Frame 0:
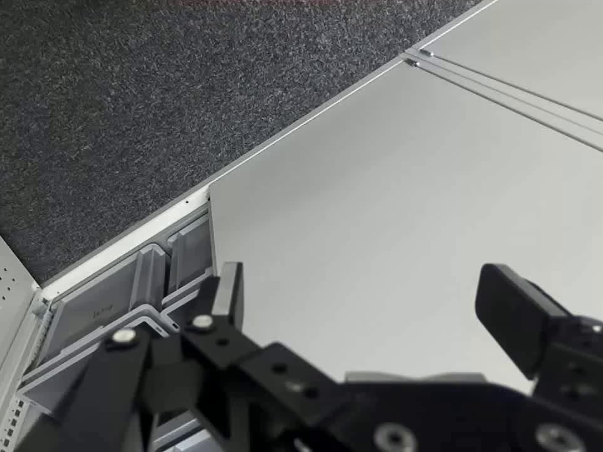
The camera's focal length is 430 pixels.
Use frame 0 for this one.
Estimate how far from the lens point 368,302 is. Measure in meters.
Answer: Seen from the camera, point 368,302 lies at a depth of 0.615 m.
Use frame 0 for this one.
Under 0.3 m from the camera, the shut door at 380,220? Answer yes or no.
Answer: No.
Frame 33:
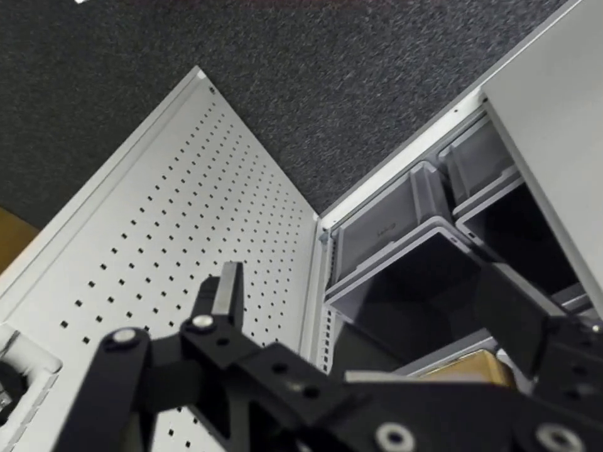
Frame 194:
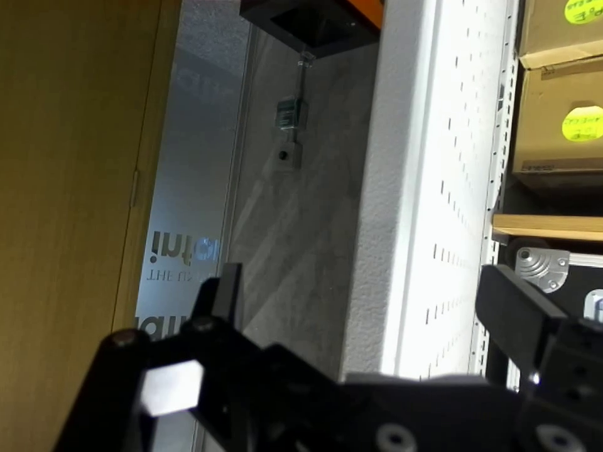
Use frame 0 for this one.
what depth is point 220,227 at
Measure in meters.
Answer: Point 220,227 is at a depth of 1.002 m.
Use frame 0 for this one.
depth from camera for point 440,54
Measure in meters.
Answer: The distance between the lens and point 440,54 is 1.080 m.
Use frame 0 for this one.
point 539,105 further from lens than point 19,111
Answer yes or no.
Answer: No.
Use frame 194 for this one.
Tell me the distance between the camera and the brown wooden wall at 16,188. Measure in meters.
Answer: The depth of the brown wooden wall at 16,188 is 0.961 m.
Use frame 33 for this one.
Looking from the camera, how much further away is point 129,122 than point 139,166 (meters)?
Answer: The front-to-back separation from point 139,166 back to point 129,122 is 0.566 m.
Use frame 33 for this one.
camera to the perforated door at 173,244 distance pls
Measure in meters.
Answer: The z-distance from the camera to the perforated door at 173,244 is 0.816 m.
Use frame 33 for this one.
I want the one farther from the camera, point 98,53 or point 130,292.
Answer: Comparing point 98,53 with point 130,292, the object at greater depth is point 98,53.
